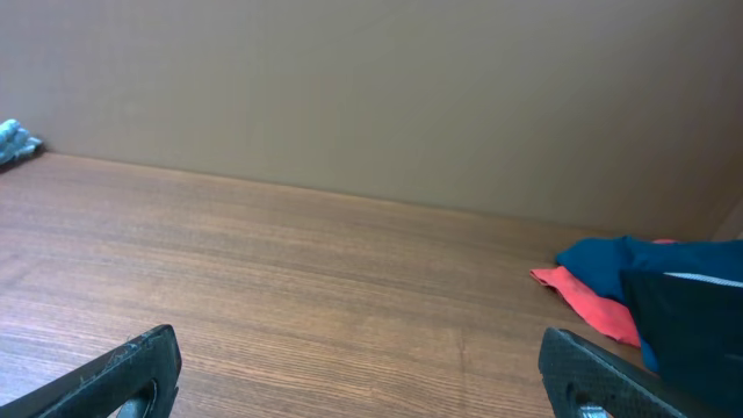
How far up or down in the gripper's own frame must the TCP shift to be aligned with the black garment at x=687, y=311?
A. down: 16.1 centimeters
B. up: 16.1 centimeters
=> A
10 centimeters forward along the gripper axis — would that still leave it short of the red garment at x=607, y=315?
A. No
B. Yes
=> B
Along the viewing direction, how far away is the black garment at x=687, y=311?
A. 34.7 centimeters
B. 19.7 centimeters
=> A
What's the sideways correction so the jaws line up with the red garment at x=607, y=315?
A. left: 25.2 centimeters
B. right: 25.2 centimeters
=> B
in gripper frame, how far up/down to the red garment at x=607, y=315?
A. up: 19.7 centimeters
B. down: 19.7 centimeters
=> B
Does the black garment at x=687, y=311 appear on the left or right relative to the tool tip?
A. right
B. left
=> A
